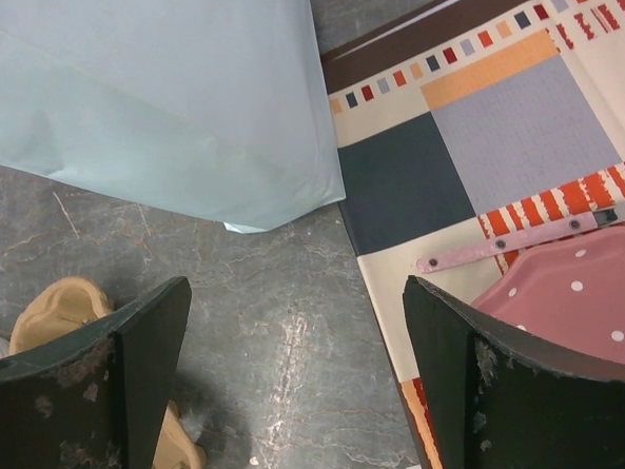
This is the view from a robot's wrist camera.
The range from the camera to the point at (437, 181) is 31.2 centimetres.
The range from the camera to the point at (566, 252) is 26.1 centimetres.
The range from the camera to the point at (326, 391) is 30.6 centimetres.
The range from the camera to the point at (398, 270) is 30.5 centimetres.
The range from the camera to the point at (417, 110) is 32.8 centimetres.
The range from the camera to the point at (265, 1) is 23.0 centimetres.
